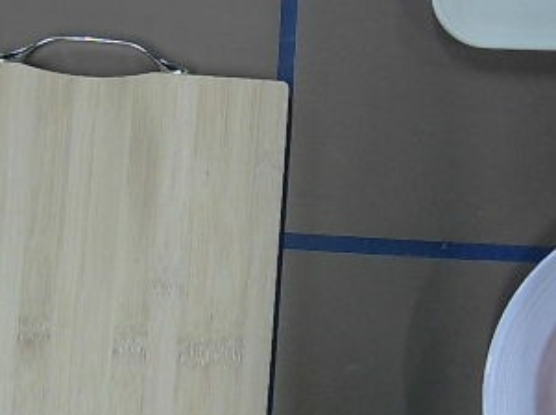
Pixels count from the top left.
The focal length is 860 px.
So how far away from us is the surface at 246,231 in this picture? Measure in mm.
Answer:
511 mm
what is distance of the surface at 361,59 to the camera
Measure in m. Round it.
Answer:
0.52 m
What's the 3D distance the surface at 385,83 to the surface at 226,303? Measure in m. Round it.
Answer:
0.16 m
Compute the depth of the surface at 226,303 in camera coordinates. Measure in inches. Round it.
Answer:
20 in
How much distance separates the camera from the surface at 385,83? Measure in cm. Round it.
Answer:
52 cm
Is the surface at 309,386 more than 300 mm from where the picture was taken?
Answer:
Yes
